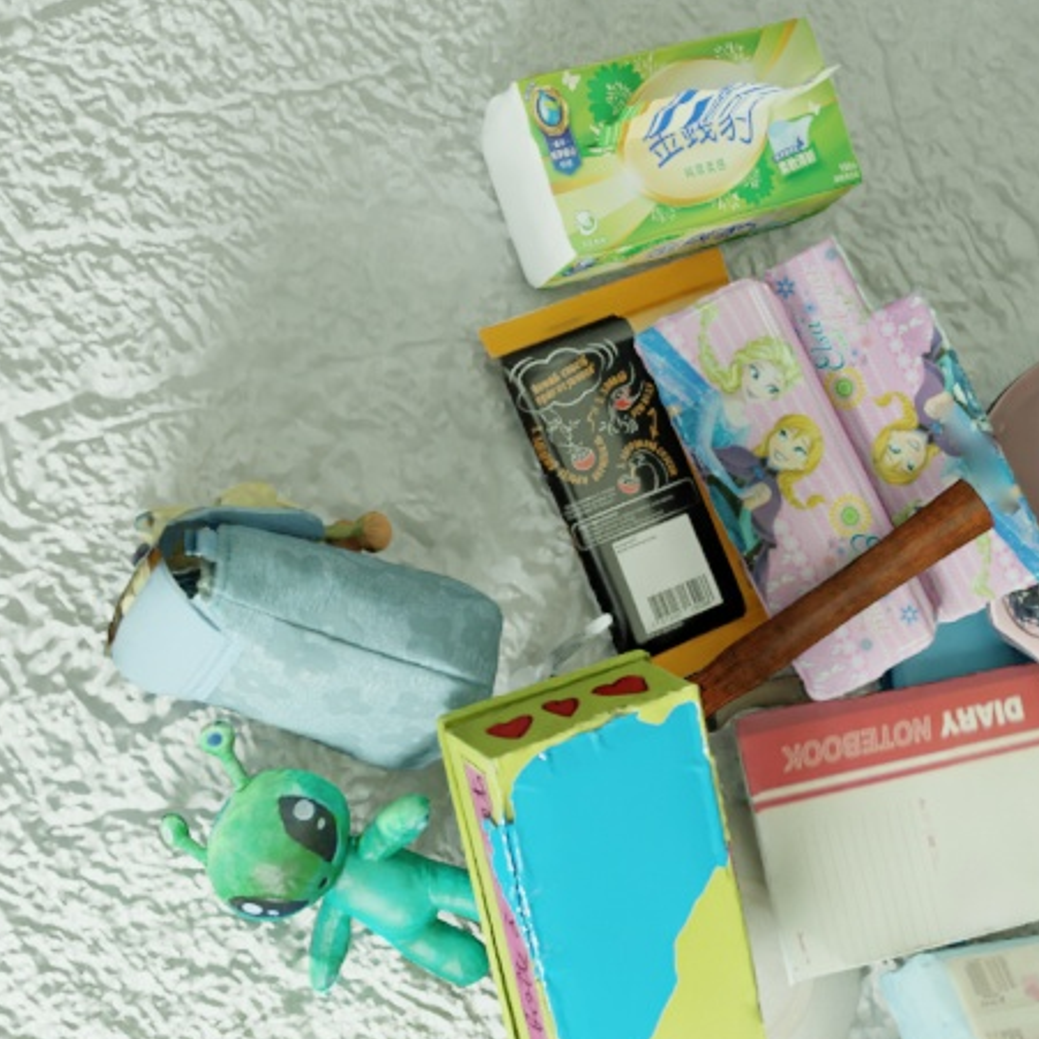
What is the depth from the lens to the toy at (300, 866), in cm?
109.3
